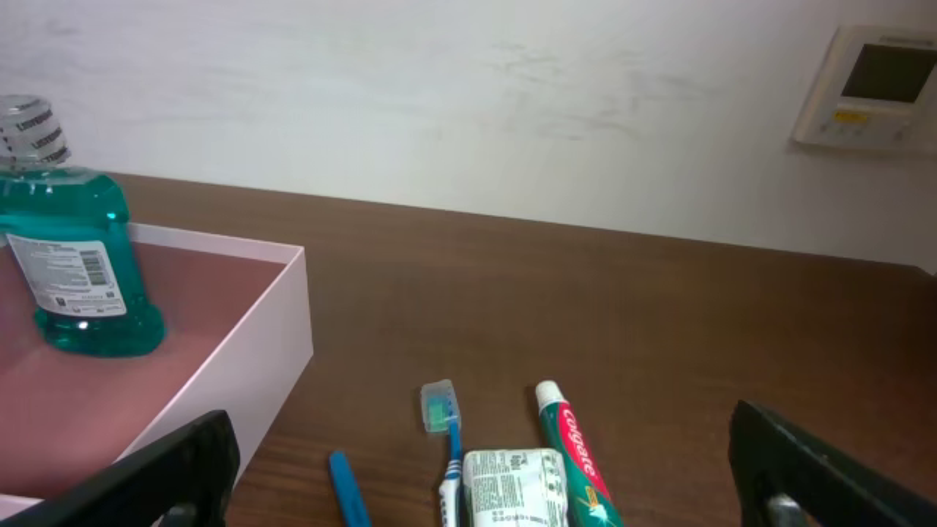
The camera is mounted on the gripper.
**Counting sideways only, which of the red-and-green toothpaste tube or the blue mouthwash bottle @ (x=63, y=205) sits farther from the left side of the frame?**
The red-and-green toothpaste tube.

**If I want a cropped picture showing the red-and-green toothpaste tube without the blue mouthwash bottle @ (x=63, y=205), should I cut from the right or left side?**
Left.

